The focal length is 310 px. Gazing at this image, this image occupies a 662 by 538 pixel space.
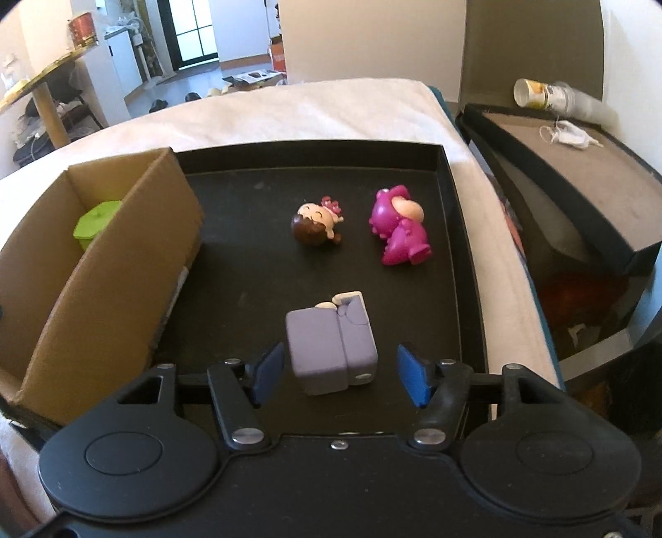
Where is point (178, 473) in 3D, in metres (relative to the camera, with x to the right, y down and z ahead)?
(-0.029, 0.036, 0.041)

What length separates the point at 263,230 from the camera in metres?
0.240

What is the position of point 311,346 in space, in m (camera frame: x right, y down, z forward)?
(-0.012, 0.030, 0.124)

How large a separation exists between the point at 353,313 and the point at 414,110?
1.051 feet

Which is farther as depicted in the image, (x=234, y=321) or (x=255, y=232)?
(x=255, y=232)

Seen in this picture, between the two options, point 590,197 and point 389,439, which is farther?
point 590,197

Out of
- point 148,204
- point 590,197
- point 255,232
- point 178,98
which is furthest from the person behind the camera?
point 178,98

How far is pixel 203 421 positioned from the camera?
140 millimetres

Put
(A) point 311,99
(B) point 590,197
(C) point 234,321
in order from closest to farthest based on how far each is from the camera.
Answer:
(C) point 234,321
(B) point 590,197
(A) point 311,99

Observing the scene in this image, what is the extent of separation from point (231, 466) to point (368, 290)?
6.30 inches

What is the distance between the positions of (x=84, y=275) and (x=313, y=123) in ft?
1.030

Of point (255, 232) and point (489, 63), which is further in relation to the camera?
point (489, 63)

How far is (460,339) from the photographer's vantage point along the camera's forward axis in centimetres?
17.4

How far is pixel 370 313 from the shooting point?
0.620ft

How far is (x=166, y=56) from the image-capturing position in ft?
6.533

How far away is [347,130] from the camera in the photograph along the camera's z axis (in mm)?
325

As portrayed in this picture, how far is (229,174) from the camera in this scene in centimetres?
29.4

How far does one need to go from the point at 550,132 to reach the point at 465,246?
388 mm

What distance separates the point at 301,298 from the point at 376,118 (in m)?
0.256

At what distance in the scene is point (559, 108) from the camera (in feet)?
1.308

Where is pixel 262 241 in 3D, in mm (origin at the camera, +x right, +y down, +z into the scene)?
(-60, -24, 232)

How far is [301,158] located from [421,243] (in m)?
0.155

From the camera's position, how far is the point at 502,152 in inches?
12.97
